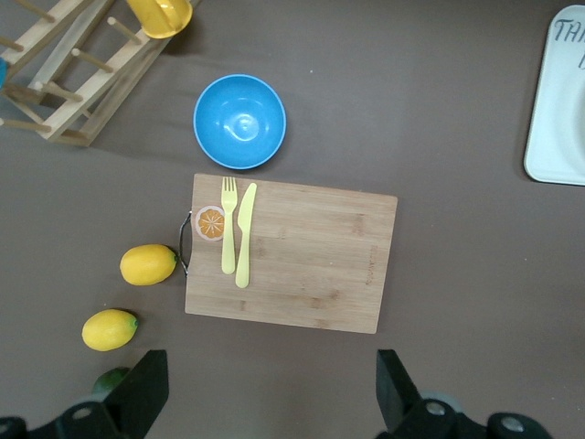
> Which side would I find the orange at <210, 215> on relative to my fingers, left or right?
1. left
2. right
1. left
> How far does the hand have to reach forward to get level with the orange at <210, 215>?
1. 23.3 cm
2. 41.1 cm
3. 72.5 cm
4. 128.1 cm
2. 41.1 cm
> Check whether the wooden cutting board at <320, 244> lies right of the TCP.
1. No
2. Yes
2. Yes
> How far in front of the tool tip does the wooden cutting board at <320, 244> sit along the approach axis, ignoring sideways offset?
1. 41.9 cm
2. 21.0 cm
1. 41.9 cm
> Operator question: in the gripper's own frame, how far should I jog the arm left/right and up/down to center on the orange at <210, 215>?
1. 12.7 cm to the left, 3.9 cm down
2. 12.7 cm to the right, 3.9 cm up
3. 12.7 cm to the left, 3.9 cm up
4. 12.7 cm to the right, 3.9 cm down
3. 12.7 cm to the left, 3.9 cm up
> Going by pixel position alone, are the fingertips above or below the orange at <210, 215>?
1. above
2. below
2. below
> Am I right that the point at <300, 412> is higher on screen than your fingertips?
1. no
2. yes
1. no
